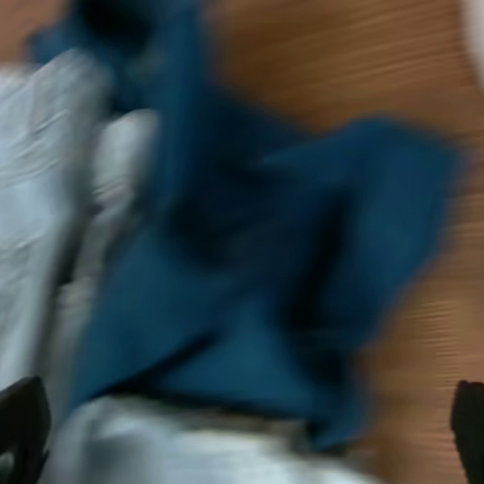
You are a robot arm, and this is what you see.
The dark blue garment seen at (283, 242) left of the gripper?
No
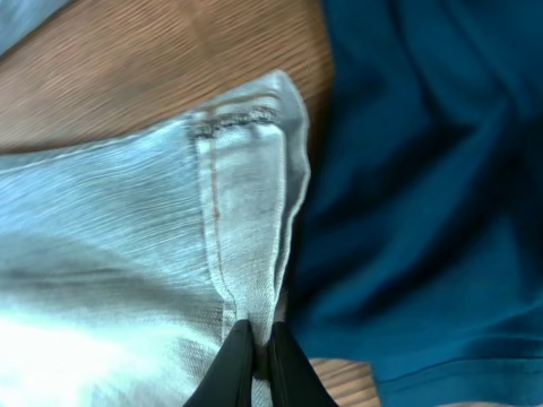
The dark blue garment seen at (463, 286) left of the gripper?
No
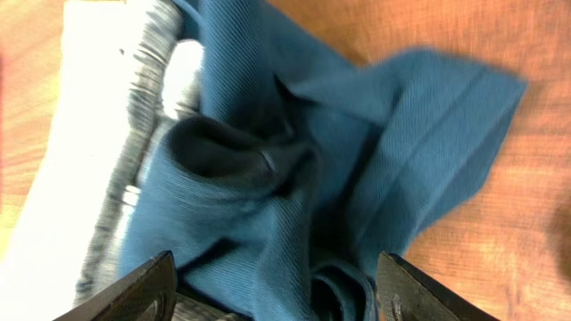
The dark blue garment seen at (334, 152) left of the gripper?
No
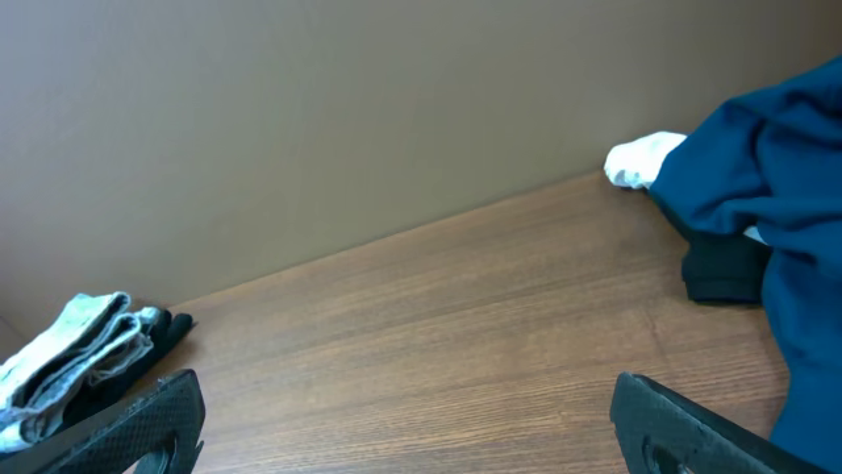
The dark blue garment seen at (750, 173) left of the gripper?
No
